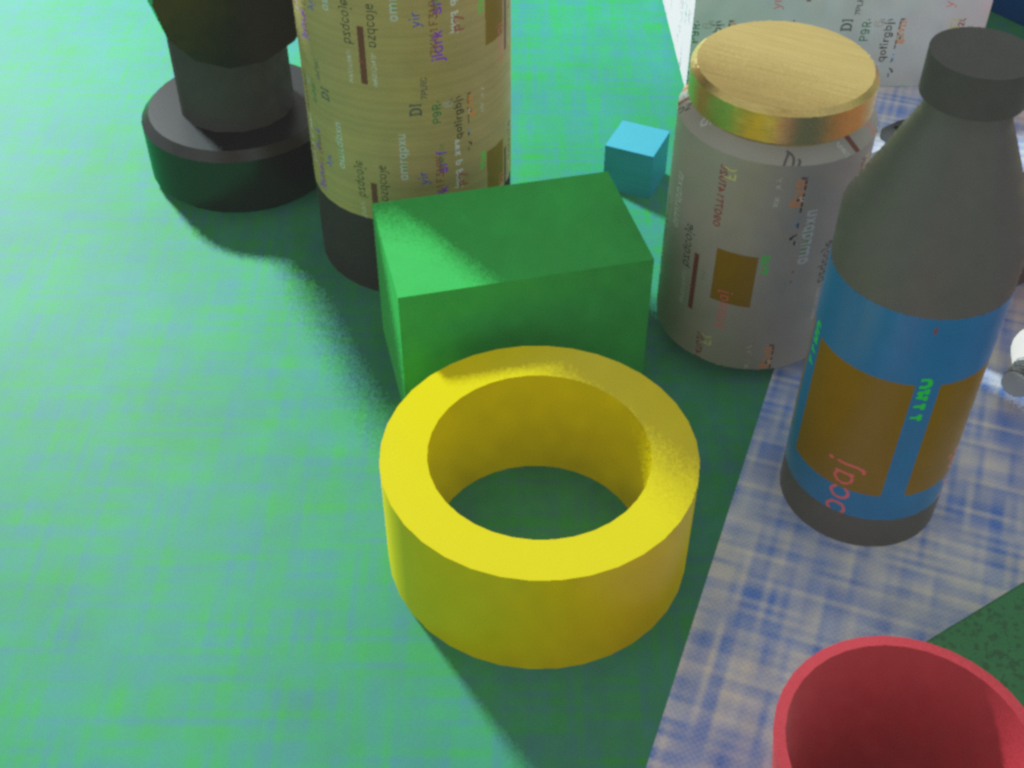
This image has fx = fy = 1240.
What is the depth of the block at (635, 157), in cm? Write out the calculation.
Real size ≈ 3.4 cm
Edge pixels: (627, 193), (643, 125)
Size in pixels = √((643 - 627)² + (193 - 125)²) = 70 px
Distance = focal length · real size / size in pixels = 1240 · 3.4 / 70 = 60.2 cm
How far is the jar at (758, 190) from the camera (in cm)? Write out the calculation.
Real size ≈ 13.7 cm
Edge pixels: (715, 363), (800, 23)
Size in pixels = √((800 - 715)² + (363 - 23)²) = 350 px
Distance = focal length · real size / size in pixels = 1240 · 13.7 / 350 = 48.5 cm
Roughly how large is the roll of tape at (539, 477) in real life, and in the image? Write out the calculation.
Real size ≈ 11.7 cm
Edge pixels: (539, 346), (539, 668)
Size in pixels = 668 - 346 = 322 px
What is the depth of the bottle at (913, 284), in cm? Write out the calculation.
Real size ≈ 5.6 cm
Edge pixels: (827, 264), (1008, 306)
Size in pixels = √((1008 - 827)² + (306 - 264)²) = 186 px
Distance = focal length · real size / size in pixels = 1240 · 5.6 / 186 = 37.3 cm
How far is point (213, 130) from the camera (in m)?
0.58
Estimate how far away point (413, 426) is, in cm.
42.6
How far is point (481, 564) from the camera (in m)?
0.38
